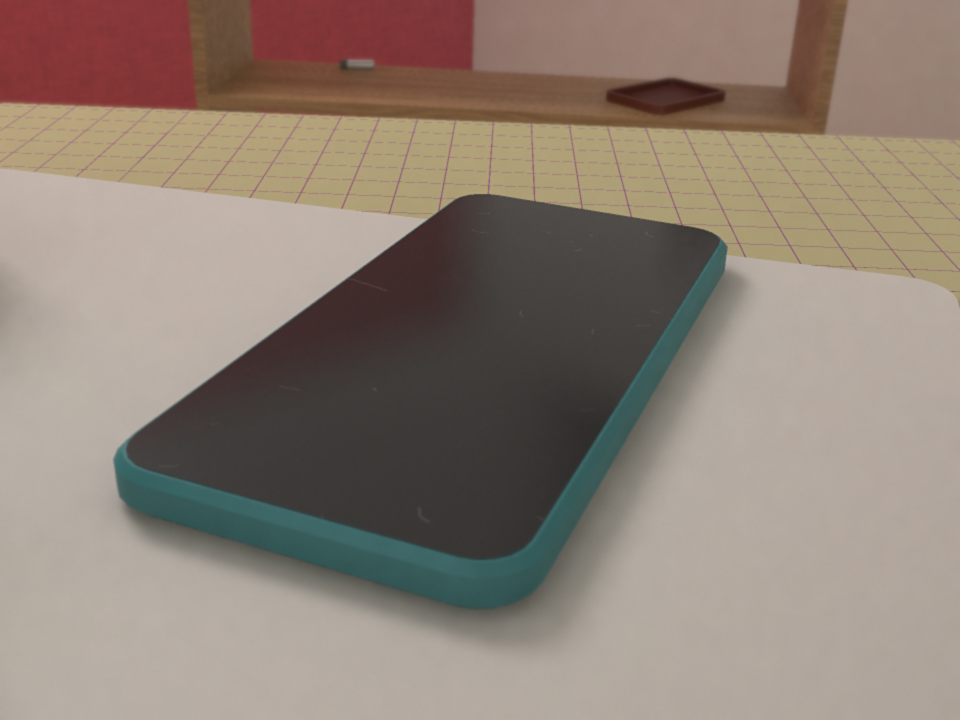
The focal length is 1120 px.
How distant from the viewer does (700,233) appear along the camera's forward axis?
0.266 m

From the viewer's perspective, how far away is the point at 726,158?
351 mm

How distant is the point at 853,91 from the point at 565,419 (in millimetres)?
2698

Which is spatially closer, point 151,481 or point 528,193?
point 151,481

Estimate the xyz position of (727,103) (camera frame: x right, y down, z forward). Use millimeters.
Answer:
(342, -355, 1555)

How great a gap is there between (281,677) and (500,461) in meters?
0.049

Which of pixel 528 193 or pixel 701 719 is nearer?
pixel 701 719

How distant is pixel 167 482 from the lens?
16.6 centimetres

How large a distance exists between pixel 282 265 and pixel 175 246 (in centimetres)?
2.9

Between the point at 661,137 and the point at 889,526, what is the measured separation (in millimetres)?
219

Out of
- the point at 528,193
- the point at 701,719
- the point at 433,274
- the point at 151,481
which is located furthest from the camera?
the point at 528,193

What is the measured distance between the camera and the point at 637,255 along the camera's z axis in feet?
0.827

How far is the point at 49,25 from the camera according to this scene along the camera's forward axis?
2776mm

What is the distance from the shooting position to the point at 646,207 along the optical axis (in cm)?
30.8

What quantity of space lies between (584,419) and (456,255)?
7.4 centimetres

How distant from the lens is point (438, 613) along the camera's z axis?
154mm

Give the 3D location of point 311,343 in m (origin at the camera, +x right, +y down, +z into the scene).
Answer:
(-0.031, -0.003, 0.207)

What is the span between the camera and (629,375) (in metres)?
0.200

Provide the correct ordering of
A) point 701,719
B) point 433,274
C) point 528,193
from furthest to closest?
point 528,193 > point 433,274 > point 701,719

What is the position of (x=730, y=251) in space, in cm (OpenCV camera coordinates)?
(6.2, -2.7, 28.0)

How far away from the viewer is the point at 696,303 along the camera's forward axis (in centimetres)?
23.4

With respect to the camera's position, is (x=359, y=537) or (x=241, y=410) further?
(x=241, y=410)

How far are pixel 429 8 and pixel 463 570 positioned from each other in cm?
353.1
